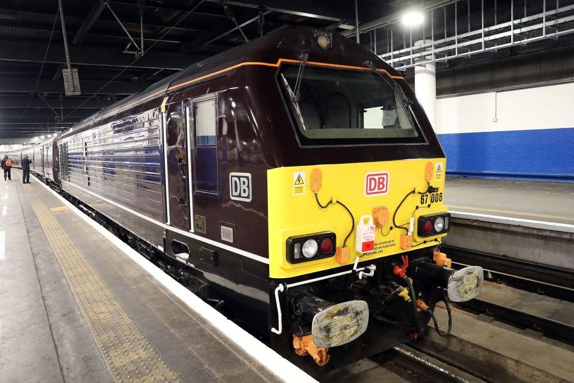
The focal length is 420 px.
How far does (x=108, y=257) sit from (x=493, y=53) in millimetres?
12940

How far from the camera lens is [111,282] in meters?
4.43

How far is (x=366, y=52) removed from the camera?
4.12m

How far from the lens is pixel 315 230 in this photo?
3.16m

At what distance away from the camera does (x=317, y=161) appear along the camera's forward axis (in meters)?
3.21

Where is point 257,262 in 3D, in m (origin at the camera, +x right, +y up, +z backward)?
(-0.24, -0.56, -3.29)

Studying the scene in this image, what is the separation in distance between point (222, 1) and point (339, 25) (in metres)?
3.23

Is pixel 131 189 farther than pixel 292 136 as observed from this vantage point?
Yes

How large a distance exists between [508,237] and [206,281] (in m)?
5.41

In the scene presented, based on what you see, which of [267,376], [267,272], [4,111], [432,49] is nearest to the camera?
[267,376]

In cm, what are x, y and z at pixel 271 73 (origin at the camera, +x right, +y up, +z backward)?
(-12, 95, -338)

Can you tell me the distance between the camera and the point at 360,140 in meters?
3.63

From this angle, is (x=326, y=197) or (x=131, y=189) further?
(x=131, y=189)

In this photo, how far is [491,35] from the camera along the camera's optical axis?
429 inches

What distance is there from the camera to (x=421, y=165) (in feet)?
12.8

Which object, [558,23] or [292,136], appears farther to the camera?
[558,23]

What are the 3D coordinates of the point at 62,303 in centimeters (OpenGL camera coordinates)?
(-210, -105, -392)

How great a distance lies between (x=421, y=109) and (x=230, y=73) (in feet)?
6.62

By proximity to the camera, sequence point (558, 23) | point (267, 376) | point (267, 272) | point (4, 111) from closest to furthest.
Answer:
point (267, 376) < point (267, 272) < point (558, 23) < point (4, 111)

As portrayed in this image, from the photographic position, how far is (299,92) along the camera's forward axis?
353cm

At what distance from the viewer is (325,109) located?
3938mm

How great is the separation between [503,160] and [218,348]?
13807 millimetres

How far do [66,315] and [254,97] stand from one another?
2.49 metres
